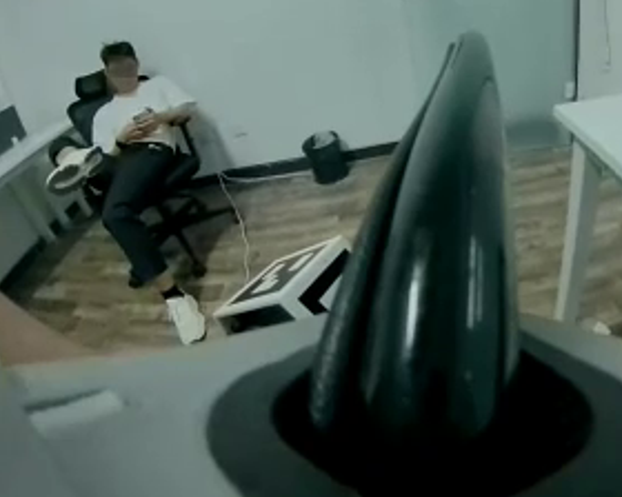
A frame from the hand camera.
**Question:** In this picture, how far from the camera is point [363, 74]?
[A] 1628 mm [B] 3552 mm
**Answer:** A

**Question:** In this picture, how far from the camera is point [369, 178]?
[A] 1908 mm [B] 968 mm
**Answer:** A

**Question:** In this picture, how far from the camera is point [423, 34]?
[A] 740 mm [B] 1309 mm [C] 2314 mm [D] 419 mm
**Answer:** B

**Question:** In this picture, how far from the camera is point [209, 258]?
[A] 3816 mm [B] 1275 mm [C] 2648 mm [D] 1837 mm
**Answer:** D

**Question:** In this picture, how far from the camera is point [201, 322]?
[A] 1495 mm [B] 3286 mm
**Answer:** A

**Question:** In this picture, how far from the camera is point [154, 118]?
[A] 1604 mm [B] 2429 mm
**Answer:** A

